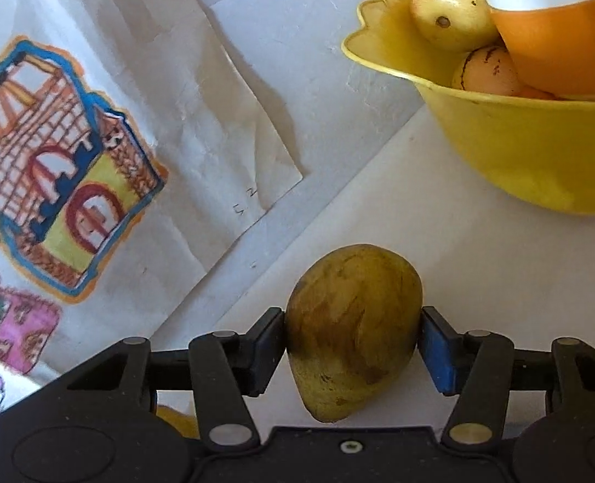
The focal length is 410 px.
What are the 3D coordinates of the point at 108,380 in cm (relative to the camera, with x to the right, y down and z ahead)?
(-4.1, 3.0, 7.8)

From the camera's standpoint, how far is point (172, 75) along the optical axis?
0.543 feet

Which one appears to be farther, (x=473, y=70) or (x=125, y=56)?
(x=473, y=70)

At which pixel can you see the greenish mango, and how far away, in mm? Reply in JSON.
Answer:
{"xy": [354, 331], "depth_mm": 120}

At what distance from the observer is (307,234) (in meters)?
0.245

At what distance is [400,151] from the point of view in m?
0.246

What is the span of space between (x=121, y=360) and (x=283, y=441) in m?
0.043

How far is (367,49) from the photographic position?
0.501 ft

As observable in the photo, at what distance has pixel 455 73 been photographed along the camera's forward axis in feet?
0.634

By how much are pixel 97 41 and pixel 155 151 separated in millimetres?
57

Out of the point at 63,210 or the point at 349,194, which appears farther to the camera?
the point at 349,194

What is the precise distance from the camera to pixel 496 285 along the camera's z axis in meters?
0.170

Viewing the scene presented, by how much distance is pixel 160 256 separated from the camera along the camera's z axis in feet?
0.651

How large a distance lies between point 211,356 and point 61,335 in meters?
0.135

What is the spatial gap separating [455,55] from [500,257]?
11.0 cm

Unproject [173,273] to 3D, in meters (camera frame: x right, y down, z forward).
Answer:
(-0.065, 0.017, 0.207)

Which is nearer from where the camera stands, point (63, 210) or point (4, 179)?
point (4, 179)

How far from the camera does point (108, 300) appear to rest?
188 mm
